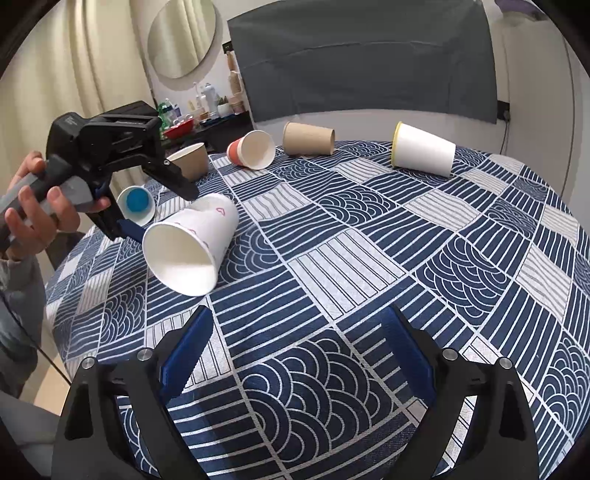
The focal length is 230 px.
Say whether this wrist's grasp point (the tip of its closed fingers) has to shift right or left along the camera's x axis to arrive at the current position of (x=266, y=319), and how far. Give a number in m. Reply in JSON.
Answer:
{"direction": "left", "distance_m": 0.021}

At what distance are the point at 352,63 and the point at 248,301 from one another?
97.0 cm

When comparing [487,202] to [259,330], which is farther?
[487,202]

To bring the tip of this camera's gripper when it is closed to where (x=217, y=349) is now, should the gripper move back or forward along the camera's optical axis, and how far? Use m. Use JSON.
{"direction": "forward", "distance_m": 0.019}

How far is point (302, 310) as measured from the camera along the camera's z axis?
0.535 ft

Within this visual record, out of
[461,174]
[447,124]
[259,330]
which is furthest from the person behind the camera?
[447,124]

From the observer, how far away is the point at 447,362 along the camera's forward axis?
0.196ft

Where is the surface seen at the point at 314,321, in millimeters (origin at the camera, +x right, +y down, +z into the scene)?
(14, 53, 154)

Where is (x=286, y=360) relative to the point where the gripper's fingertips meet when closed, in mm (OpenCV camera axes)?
(-6, 37, 5)

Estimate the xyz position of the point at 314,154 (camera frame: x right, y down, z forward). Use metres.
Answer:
(0.039, -0.175, 0.407)

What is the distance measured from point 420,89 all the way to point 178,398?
1.075m

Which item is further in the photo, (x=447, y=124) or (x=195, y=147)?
(x=447, y=124)

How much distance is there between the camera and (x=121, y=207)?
13.02 inches

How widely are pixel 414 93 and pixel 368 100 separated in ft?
0.669

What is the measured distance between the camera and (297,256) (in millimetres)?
210

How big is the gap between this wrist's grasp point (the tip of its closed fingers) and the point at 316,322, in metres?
0.033

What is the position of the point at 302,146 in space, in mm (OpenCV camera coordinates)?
(16, -184, 393)

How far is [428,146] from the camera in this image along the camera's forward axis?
254 millimetres

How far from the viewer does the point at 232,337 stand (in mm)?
155

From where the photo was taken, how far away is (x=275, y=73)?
0.821 m

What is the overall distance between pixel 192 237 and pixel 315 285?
103mm

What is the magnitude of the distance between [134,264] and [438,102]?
1.080 m

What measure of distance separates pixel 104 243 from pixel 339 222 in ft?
1.462

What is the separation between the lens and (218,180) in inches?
16.48

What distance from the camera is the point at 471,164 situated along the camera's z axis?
303mm

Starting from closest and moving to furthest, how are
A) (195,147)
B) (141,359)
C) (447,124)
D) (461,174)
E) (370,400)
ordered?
(141,359) → (370,400) → (461,174) → (195,147) → (447,124)

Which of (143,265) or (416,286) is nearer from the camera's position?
(416,286)
